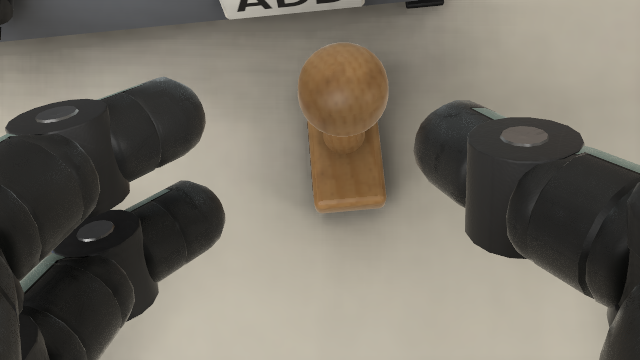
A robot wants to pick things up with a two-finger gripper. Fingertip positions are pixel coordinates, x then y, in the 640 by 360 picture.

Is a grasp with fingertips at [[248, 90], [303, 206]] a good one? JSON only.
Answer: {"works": false, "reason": "slips"}

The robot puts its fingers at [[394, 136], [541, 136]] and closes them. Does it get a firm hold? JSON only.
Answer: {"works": false, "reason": "finger_hits_object"}

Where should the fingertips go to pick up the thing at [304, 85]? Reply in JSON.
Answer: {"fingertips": [[272, 112], [413, 107]]}

